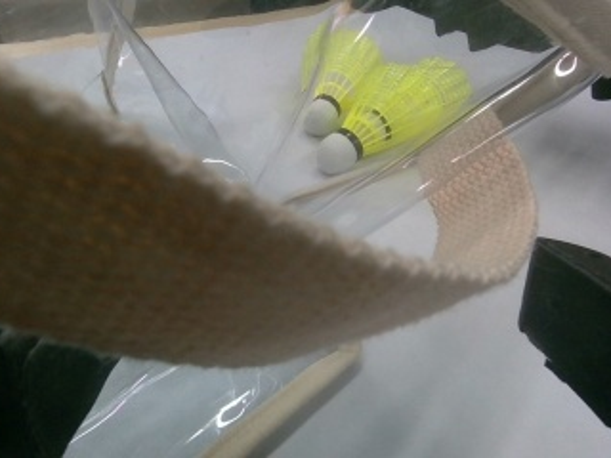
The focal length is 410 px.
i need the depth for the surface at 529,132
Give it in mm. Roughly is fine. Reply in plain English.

The depth of the surface at 529,132 is 363 mm.

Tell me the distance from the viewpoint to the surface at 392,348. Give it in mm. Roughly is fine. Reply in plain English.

The surface at 392,348 sits 174 mm from the camera.

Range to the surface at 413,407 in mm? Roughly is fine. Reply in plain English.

The distance from the camera to the surface at 413,407 is 155 mm.

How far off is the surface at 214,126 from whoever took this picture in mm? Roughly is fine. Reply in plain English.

The surface at 214,126 has a depth from the camera of 295 mm.

